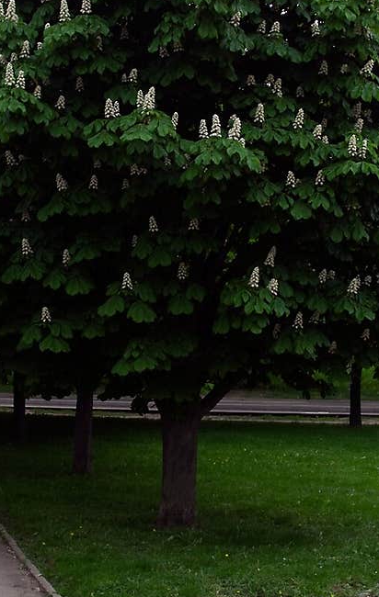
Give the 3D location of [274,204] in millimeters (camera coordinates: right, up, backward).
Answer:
(971, 1076, -12832)

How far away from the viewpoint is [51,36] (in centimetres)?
1233

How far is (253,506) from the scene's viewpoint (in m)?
18.3

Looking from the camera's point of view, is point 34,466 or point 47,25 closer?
point 47,25

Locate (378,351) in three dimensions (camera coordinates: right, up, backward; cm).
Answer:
(235, -66, -1398)

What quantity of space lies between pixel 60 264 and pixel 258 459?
12.7 meters

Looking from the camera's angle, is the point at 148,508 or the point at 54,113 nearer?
the point at 54,113

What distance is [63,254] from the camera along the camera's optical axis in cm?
1353

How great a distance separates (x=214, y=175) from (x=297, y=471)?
12.5m

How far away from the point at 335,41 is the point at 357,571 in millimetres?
6131

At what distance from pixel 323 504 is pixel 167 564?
578 cm

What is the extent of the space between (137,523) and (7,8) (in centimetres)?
747

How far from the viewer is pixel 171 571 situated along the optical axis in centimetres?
1293

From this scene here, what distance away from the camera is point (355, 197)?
41.7ft

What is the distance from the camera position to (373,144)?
12.4 metres

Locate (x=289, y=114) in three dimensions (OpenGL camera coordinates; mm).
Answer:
(1144, 2114, -12868)

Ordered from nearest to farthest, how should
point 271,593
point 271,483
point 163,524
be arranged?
1. point 271,593
2. point 163,524
3. point 271,483

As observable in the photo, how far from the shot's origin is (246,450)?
88.5 feet

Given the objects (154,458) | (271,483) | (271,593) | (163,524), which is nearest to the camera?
(271,593)

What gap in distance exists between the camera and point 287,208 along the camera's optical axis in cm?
1246

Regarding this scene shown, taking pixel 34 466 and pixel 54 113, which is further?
pixel 34 466

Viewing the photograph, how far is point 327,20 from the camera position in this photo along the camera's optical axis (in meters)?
12.5

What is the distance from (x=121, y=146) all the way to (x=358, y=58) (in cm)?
315
